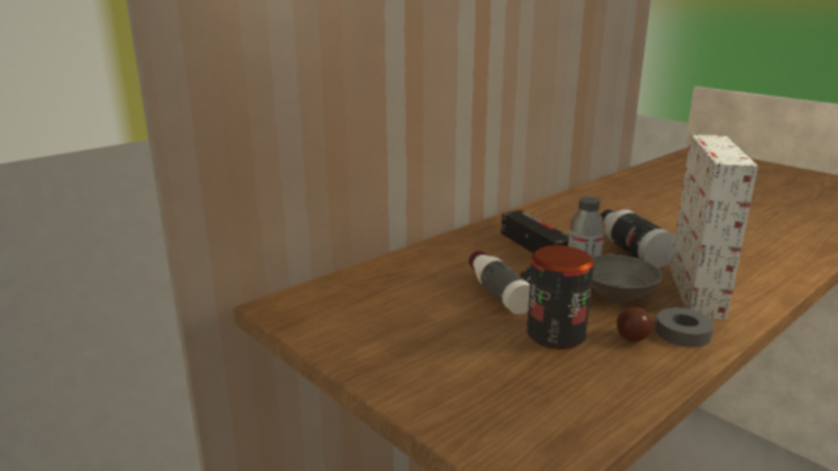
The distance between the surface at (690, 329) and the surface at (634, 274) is 16.0 cm.
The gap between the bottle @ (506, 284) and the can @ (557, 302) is 2.7 cm.
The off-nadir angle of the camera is 68°.
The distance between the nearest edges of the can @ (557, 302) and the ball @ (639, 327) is 3.6 cm.
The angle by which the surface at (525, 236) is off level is 89°.
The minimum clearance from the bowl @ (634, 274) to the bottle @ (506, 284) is 8.1 cm.
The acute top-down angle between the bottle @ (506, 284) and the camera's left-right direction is 70°.
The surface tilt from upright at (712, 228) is 1°.
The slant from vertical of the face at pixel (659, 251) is 0°.
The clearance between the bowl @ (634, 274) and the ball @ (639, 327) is 5.0 cm.
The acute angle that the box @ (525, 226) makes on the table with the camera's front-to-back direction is 26°.
